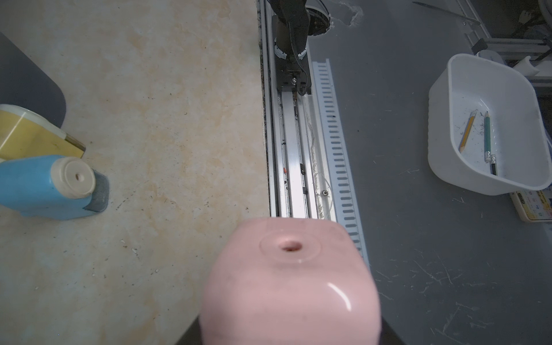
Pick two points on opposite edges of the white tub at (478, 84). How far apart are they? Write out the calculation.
True size ≈ 25.9 cm
Edge pixels: (490, 61), (490, 194)
Size in the image = 194 - 61 = 133 px
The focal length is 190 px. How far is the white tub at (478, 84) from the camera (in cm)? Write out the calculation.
Depth = focal length × true size / size in the image = 190 × 25.9 / 133 = 37.0 cm
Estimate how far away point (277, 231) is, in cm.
7.2
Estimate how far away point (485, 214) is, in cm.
34.2
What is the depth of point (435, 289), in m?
0.301
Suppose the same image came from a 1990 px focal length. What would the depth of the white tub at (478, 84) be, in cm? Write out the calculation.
Depth = focal length × true size / size in the image = 1990 × 25.9 / 133 = 387.5 cm
